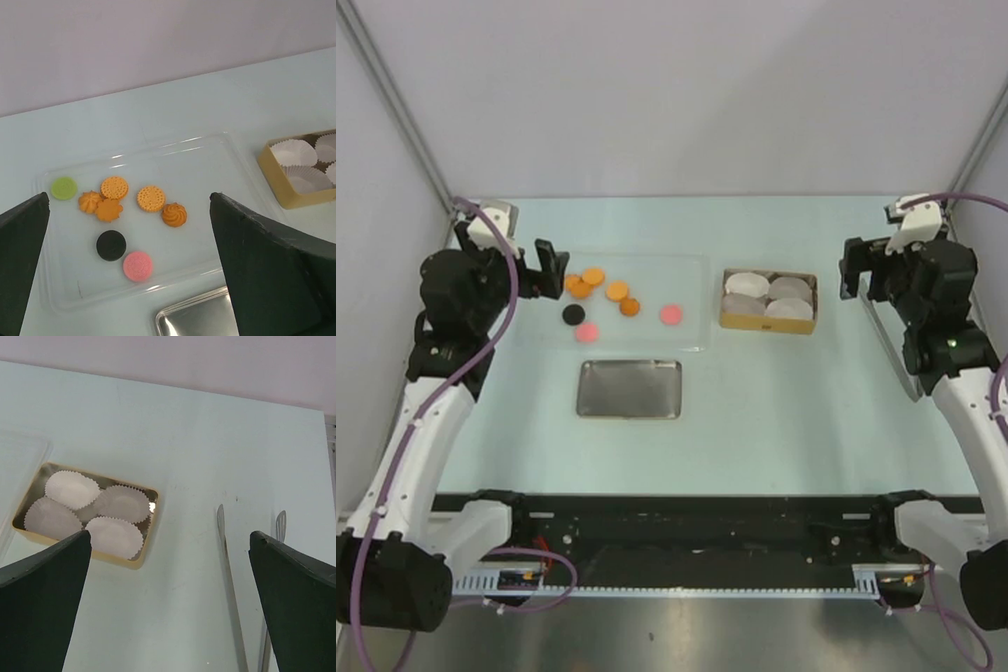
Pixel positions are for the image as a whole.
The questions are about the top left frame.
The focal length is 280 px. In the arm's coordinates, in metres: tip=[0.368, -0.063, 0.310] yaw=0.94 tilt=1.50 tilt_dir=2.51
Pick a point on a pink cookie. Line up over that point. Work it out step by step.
Pink cookie: pixel (137, 265)
Where the gripper would land: (135, 301)
Error right in the image ~ 0.005 m
Error up in the image ~ 0.048 m
Image right, in the arm's axes = (cos(yaw), sin(yaw)) = (cos(0.94), sin(0.94)) = (0.590, 0.808)
Image up, in the arm's axes = (-sin(yaw), cos(yaw)) = (-0.808, 0.590)
Move = error right * image right + error up * image up = 0.005 * (0.590, 0.808) + 0.048 * (-0.808, 0.590) = (-0.036, 0.032) m
Goal = tip + move = (0.368, -0.063) + (-0.036, 0.032) = (0.332, -0.031) m
Length of the move = sqrt((-0.036)**2 + 0.032**2) = 0.048 m
Already lined up (within 0.02 m)? 0.048 >= 0.02, so no
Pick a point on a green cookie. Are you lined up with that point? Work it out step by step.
Green cookie: pixel (64, 188)
Where the gripper would land: (135, 301)
Error right in the image ~ -0.122 m
Error up in the image ~ 0.183 m
Image right, in the arm's axes = (cos(yaw), sin(yaw)) = (cos(0.94), sin(0.94)) = (0.590, 0.808)
Image up, in the arm's axes = (-sin(yaw), cos(yaw)) = (-0.808, 0.590)
Move = error right * image right + error up * image up = -0.122 * (0.590, 0.808) + 0.183 * (-0.808, 0.590) = (-0.220, 0.009) m
Goal = tip + move = (0.368, -0.063) + (-0.220, 0.009) = (0.148, -0.054) m
Length of the move = sqrt((-0.220)**2 + 0.009**2) = 0.220 m
Lined up (within 0.02 m)? 0.220 >= 0.02, so no
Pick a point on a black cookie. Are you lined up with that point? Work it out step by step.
Black cookie: pixel (111, 245)
Where the gripper would land: (135, 301)
Error right in the image ~ -0.035 m
Error up in the image ~ 0.076 m
Image right, in the arm's axes = (cos(yaw), sin(yaw)) = (cos(0.94), sin(0.94)) = (0.590, 0.808)
Image up, in the arm's axes = (-sin(yaw), cos(yaw)) = (-0.808, 0.590)
Move = error right * image right + error up * image up = -0.035 * (0.590, 0.808) + 0.076 * (-0.808, 0.590) = (-0.082, 0.017) m
Goal = tip + move = (0.368, -0.063) + (-0.082, 0.017) = (0.286, -0.046) m
Length of the move = sqrt((-0.082)**2 + 0.017**2) = 0.084 m
Lined up (within 0.02 m)? 0.084 >= 0.02, so no
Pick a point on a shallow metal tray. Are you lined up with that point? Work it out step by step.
Shallow metal tray: pixel (200, 318)
Where the gripper would land: (135, 301)
Error right in the image ~ 0.089 m
Error up in the image ~ -0.022 m
Image right, in the arm's axes = (cos(yaw), sin(yaw)) = (cos(0.94), sin(0.94)) = (0.590, 0.808)
Image up, in the arm's axes = (-sin(yaw), cos(yaw)) = (-0.808, 0.590)
Move = error right * image right + error up * image up = 0.089 * (0.590, 0.808) + (-0.022) * (-0.808, 0.590) = (0.070, 0.059) m
Goal = tip + move = (0.368, -0.063) + (0.070, 0.059) = (0.438, -0.004) m
Length of the move = sqrt(0.070**2 + 0.059**2) = 0.092 m
Lined up (within 0.02 m)? 0.092 >= 0.02, so no
